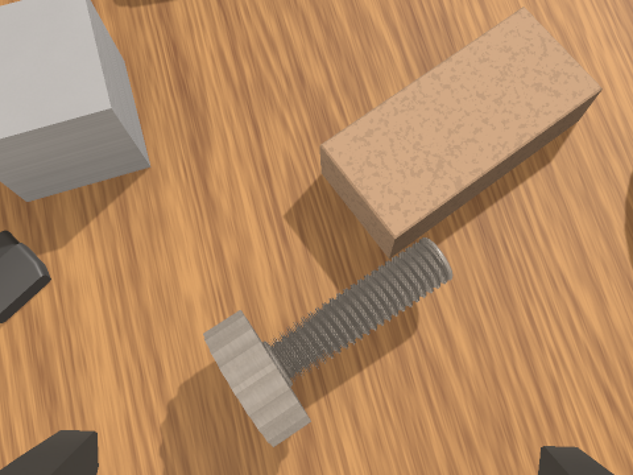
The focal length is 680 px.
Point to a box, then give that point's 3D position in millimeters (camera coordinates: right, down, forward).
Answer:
(456, 129), at (55, -42, 268)

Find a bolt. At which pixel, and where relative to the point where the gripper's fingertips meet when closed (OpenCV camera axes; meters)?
[318,337], offset (0.000, -0.011, 0.100)

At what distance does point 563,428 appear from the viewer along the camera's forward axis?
0.264 meters

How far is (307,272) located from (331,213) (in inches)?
1.10

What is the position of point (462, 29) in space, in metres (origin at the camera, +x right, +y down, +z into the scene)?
(0.068, -0.096, 0.316)

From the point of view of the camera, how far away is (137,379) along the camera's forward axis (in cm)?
27.4

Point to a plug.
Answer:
(1, 277)

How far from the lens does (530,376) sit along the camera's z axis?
0.886 ft

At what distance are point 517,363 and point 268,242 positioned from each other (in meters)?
0.113

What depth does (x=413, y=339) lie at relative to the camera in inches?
10.85

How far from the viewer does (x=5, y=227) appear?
294mm

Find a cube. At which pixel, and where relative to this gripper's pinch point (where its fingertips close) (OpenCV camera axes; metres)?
(42, 96), offset (-0.100, -0.098, 0.103)

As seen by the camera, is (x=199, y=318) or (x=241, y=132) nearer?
(x=199, y=318)

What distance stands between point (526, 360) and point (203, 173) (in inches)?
6.15

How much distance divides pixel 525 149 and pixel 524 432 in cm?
11.2

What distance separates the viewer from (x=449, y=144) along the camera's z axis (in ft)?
0.875

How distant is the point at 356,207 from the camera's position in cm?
27.9

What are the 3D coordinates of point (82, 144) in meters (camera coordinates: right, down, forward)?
(-0.090, -0.036, 0.266)

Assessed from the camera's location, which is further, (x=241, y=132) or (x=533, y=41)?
(x=241, y=132)

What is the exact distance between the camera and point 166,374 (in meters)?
0.274
